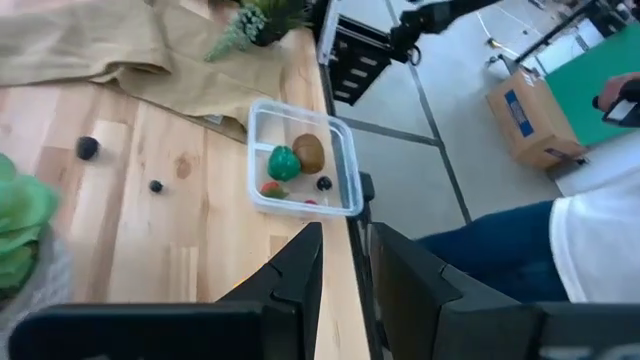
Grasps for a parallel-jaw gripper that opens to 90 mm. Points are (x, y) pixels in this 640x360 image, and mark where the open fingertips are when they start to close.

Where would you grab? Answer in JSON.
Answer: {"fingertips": [[64, 153], [109, 150]]}

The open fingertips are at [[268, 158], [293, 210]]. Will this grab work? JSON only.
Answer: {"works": false, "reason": "finger_hits_object"}

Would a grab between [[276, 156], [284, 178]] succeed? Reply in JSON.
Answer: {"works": false, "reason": "too_narrow"}

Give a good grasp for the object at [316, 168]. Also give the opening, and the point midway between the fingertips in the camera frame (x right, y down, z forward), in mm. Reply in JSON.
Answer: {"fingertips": [[280, 141], [306, 186]], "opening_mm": 86, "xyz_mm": [-45, -30, 511]}

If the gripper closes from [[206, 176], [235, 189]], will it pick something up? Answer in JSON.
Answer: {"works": false, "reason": "finger_hits_object"}

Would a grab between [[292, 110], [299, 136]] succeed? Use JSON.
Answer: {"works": true}

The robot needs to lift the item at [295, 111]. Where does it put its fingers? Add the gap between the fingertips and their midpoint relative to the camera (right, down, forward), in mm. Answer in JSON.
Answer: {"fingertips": [[290, 198], [290, 233]], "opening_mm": 52, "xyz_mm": [-43, 44, 440]}

